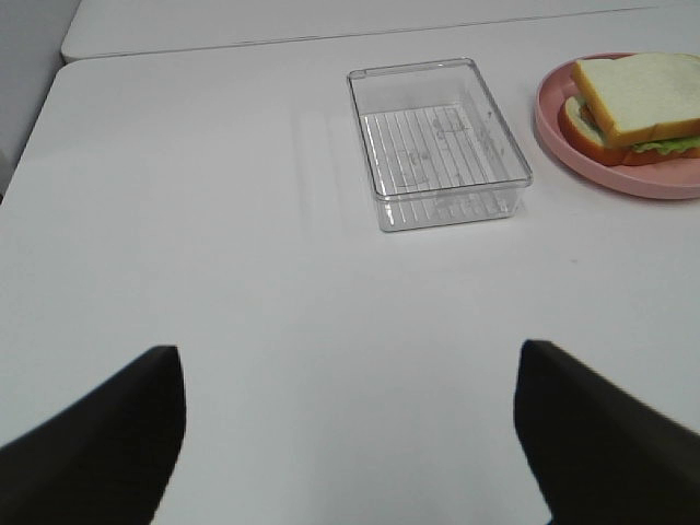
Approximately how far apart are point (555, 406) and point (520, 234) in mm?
386

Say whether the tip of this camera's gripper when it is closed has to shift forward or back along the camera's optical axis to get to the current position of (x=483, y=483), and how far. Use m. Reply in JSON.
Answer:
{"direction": "forward", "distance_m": 0.216}

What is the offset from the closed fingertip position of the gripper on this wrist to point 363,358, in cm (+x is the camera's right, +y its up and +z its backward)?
(1.2, -5.6, -27.4)

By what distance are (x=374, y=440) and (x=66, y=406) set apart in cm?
21.4

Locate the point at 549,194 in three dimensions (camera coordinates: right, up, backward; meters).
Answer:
(0.186, 0.041, -0.501)

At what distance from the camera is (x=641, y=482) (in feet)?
0.247

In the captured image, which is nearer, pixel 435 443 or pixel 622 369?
pixel 435 443

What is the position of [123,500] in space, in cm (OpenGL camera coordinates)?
(-3.8, -4.4, -9.1)

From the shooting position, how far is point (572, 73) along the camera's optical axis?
549mm

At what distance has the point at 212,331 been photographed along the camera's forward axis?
0.413 m

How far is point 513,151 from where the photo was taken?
0.471 metres

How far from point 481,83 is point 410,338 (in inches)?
10.81

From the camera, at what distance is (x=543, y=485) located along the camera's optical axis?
0.357 feet

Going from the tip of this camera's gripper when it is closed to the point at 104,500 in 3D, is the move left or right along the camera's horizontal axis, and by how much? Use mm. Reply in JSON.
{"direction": "left", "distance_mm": 38}

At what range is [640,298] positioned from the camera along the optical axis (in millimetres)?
423

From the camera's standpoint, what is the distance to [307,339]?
406mm

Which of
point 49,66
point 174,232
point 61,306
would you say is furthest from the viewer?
point 49,66

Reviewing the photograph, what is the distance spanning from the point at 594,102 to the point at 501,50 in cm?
18.6

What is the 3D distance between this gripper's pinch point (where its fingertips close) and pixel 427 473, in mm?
254

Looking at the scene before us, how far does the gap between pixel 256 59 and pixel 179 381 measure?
23.73 inches

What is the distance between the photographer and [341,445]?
0.353m

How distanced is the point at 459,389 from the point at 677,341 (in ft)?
0.545

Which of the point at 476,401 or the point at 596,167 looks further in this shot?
the point at 596,167

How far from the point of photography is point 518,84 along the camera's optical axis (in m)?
0.612

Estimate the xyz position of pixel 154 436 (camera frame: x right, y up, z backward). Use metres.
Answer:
(-0.037, -0.038, -0.103)

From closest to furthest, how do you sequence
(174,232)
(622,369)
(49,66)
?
(622,369), (174,232), (49,66)

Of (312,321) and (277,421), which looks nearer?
(277,421)
